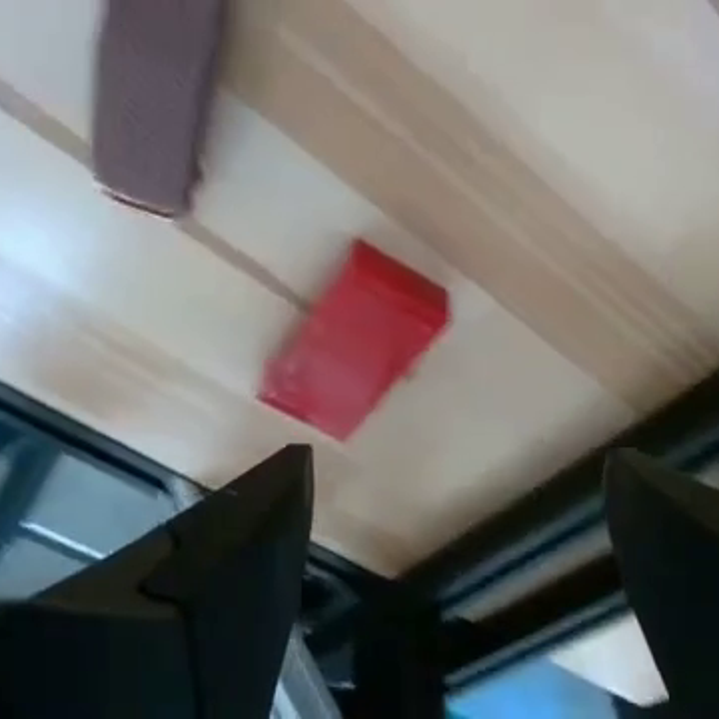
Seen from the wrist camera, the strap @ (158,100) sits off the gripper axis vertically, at 2.4 in up.
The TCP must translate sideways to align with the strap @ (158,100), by 2.6 in to the left.
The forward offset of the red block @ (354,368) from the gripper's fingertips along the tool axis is 3.6 in.
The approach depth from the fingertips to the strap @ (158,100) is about 2.4 in.
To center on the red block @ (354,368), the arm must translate left.
